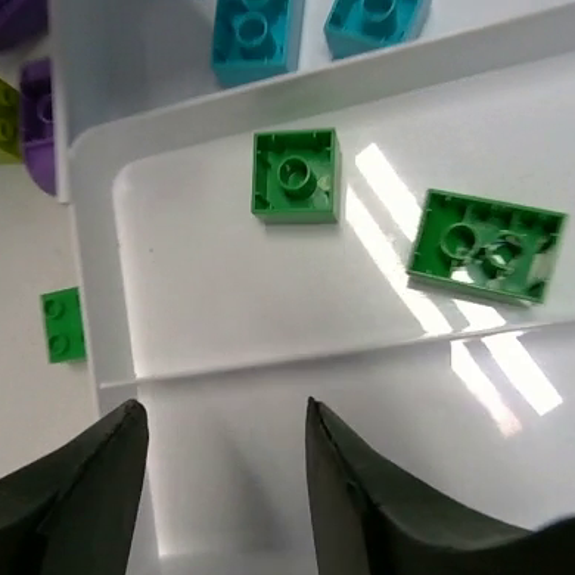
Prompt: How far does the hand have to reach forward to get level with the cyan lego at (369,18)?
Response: about 15.7 cm

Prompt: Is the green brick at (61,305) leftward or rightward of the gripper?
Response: left

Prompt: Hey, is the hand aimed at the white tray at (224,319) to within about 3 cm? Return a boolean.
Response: false

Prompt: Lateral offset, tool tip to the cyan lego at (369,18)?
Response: right: 5.1 cm

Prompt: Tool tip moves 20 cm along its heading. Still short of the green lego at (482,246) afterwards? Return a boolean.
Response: false

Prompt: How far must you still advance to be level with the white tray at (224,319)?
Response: about 8.7 cm

